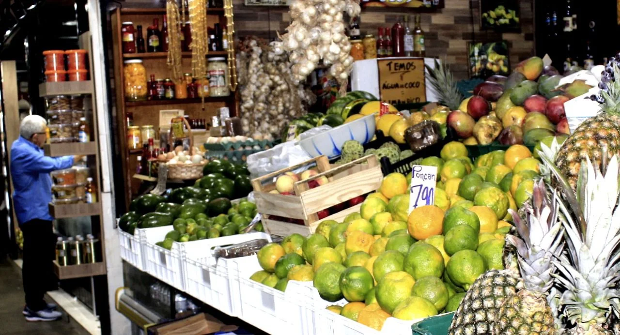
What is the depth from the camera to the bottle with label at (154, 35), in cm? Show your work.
Opposite edges: (153, 18), (155, 52)
True span across the view ≈ 34.7 cm
Apparent span = sqrt((155 - 153)^2 + (52 - 18)^2) = 34 px
Focal length ≈ 690 px
Distance from the camera = focal length * true span / apparent span = 690 * 34.7 / 34 = 704.2 cm
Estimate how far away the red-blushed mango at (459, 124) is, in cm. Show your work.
Opposite edges: (450, 112), (472, 135)
True span across the view ≈ 15.1 cm
Apparent span = sqrt((472 - 450)^2 + (135 - 112)^2) = 32 px
Distance from the camera = focal length * true span / apparent span = 690 * 15.1 / 32 = 325.6 cm
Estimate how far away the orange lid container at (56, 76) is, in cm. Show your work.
Opposite edges: (44, 76), (66, 75)
True span across the view ≈ 16.2 cm
Apparent span = sqrt((66 - 44)^2 + (76 - 75)^2) = 22 px
Distance from the camera = focal length * true span / apparent span = 690 * 16.2 / 22 = 508.1 cm
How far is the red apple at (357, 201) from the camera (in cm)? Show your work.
Opposite edges: (348, 203), (365, 196)
True span across the view ≈ 7.9 cm
Apparent span = sqrt((365 - 348)^2 + (203 - 196)^2) = 18 px
Distance from the camera = focal length * true span / apparent span = 690 * 7.9 / 18 = 302.8 cm
